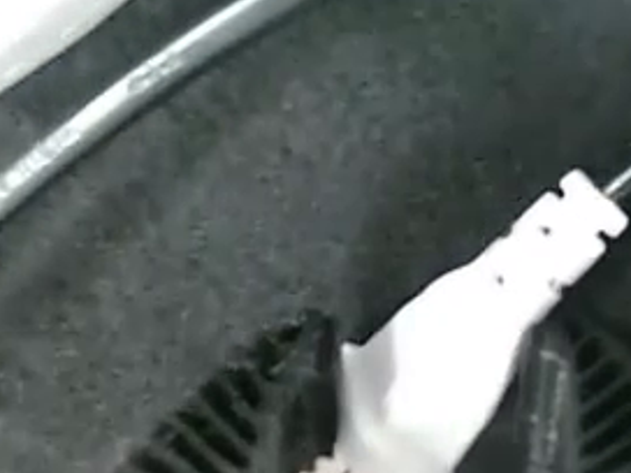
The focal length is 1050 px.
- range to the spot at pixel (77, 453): 140 mm
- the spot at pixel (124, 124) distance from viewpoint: 121 mm
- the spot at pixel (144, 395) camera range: 134 mm
